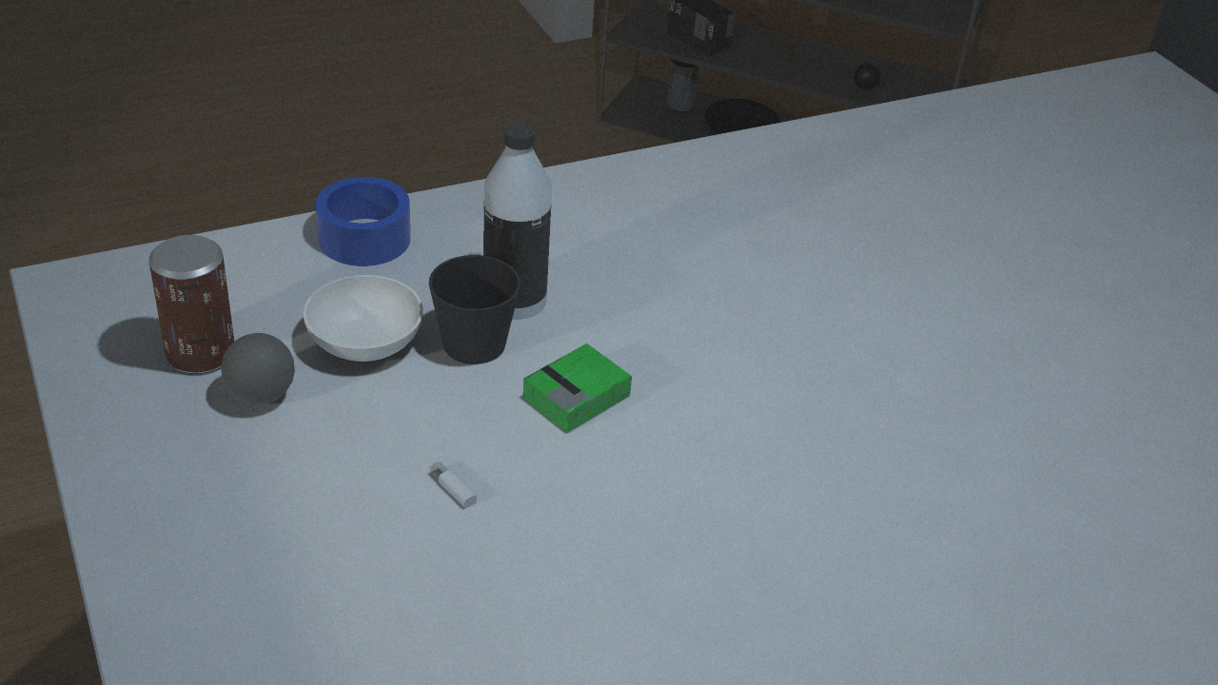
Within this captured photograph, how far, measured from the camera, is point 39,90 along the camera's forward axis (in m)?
3.16

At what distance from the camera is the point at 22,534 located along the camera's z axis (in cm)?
217.3

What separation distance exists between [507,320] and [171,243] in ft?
1.05

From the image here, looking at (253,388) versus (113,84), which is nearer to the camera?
(253,388)

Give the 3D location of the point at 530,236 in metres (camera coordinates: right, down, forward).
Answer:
(-0.077, -0.104, 1.398)

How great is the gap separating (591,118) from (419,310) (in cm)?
188.4

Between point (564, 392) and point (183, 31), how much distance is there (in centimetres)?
241.9

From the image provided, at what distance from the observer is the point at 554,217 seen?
5.272 feet

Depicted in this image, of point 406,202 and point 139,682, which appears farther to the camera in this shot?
point 406,202

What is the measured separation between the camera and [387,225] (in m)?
1.49

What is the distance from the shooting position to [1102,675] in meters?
1.16

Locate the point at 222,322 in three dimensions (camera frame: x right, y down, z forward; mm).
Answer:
(-366, -19, 1343)

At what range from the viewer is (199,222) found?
282.0cm

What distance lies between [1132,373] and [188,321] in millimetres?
941

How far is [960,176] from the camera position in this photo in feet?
5.68

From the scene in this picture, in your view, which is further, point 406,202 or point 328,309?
point 406,202

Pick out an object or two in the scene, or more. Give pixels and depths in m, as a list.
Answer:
- box (577, 387): 1.346 m
- bottle (520, 217): 1.380 m

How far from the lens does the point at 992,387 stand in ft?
4.69
